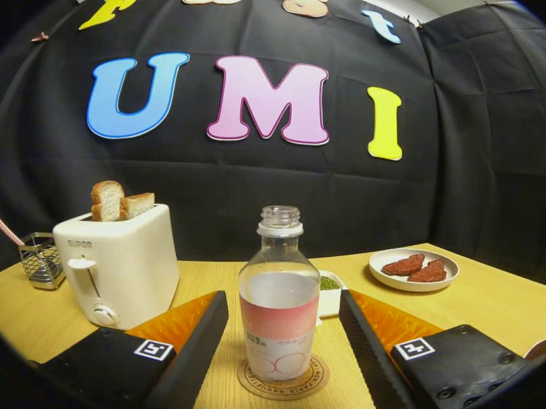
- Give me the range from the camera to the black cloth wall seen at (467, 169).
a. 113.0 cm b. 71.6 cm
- b
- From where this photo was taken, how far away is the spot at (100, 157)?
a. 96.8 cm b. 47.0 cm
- b
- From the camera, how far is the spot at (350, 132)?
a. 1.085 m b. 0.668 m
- b
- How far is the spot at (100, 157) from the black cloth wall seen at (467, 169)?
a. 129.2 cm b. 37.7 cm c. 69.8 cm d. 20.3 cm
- a
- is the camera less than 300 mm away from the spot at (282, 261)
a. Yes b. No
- a
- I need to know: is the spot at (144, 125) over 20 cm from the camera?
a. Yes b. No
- a
